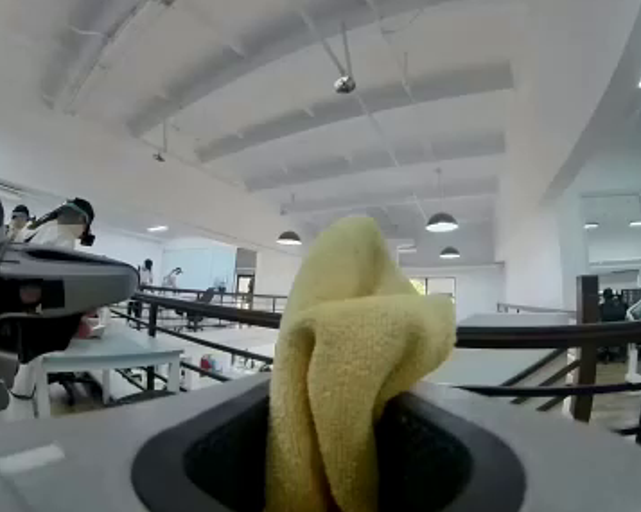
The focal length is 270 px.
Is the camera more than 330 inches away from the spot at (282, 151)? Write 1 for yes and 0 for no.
0
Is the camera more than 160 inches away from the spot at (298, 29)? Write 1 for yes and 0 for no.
0
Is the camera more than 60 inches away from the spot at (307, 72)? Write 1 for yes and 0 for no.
1
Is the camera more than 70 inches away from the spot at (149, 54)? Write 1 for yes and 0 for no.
1
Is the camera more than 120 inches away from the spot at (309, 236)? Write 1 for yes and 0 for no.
1
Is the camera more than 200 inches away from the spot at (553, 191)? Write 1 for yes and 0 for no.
0
